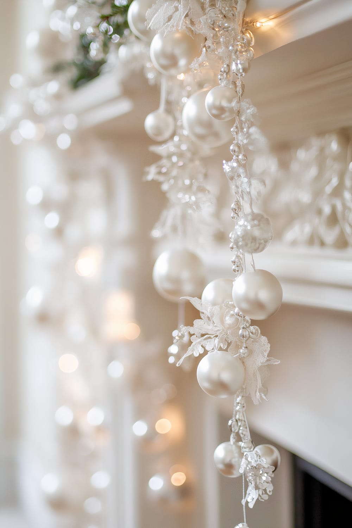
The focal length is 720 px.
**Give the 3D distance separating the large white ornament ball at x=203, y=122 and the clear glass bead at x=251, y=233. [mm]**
142 millimeters

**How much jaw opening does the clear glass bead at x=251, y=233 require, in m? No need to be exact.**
0.04 meters

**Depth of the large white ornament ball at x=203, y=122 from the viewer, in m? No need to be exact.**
0.75 meters

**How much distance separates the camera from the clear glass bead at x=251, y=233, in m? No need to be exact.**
0.68 meters

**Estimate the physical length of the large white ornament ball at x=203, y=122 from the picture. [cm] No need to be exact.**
6 centimeters

